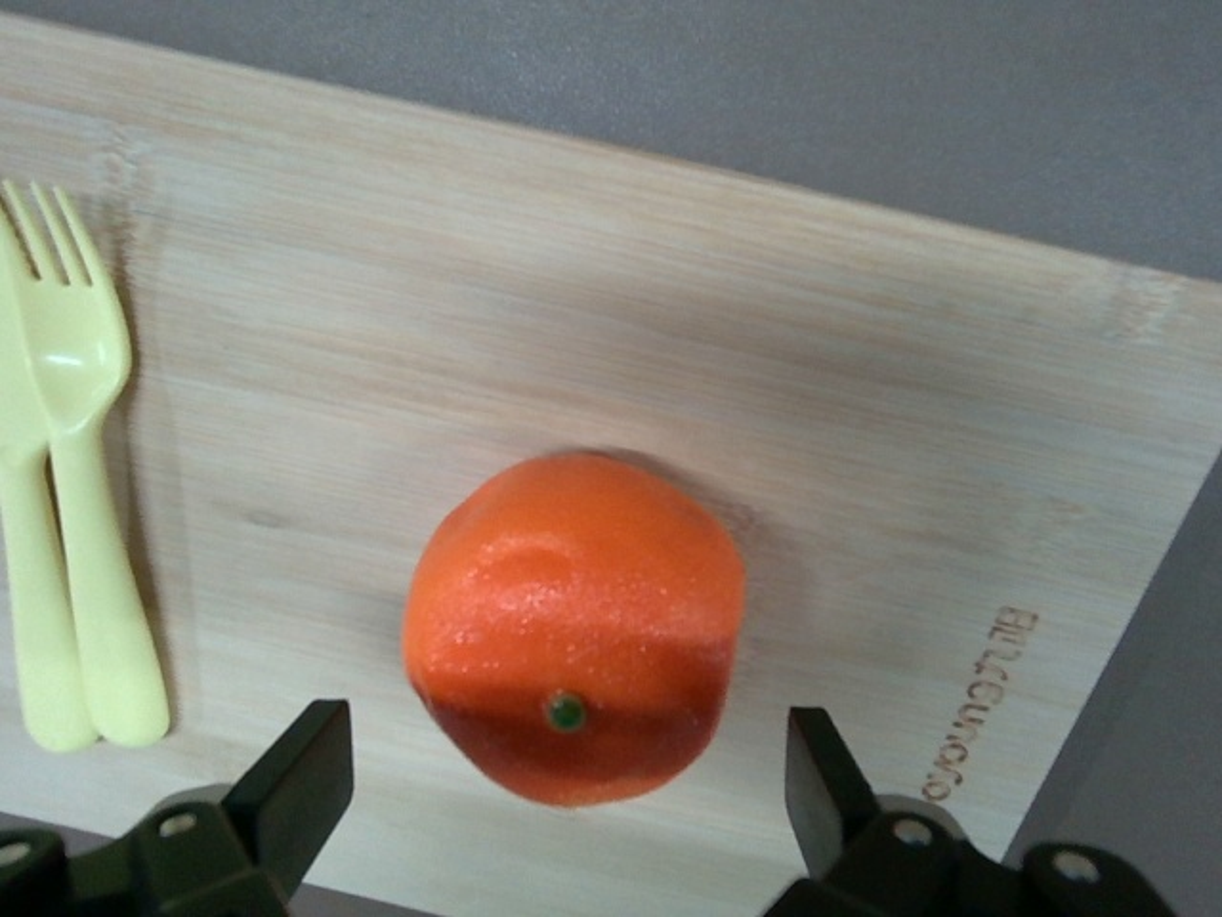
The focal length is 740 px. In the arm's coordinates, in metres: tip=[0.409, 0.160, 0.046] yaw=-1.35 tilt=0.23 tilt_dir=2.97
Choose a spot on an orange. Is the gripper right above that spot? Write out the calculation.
Orange: at (575, 600)
Going straight down, the gripper lands at: (570, 746)
Offset right in the picture ≈ 0.004 m
Offset up in the picture ≈ 0.042 m
Picture right, in the arm's axes = (cos(yaw), sin(yaw)) = (cos(-1.35), sin(-1.35)) = (0.219, -0.976)
Picture up, in the arm's axes = (-sin(yaw), cos(yaw)) = (0.976, 0.219)
Move = offset right · picture right + offset up · picture up = 0.004 · (0.219, -0.976) + 0.042 · (0.976, 0.219) = (0.042, 0.005) m
Goal = tip + move = (0.409, 0.160) + (0.042, 0.005) = (0.451, 0.165) m
Length of the move = √(0.042² + 0.005²) = 0.042 m
Lined up (within 0.02 m)? 0.042 ≥ 0.02, so no
